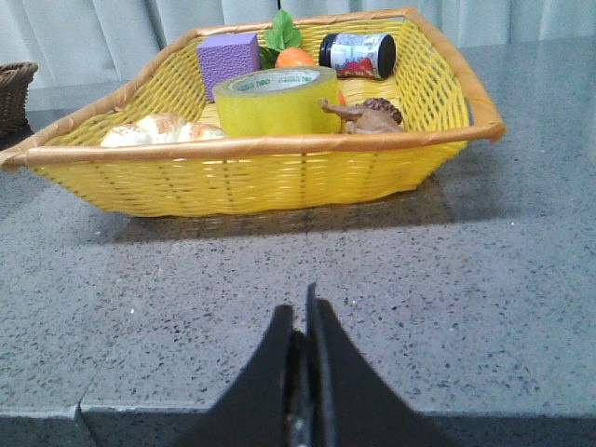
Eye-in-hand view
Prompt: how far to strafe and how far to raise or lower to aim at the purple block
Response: Left 3.1 inches, then up 2.0 inches.

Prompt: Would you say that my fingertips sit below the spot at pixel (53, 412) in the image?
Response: No.

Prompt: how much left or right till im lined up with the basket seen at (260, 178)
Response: Left 1.0 inches.

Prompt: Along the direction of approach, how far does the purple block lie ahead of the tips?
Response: Approximately 16.9 inches.

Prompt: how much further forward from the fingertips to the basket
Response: Approximately 6.7 inches.

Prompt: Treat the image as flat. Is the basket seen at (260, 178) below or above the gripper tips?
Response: Above.

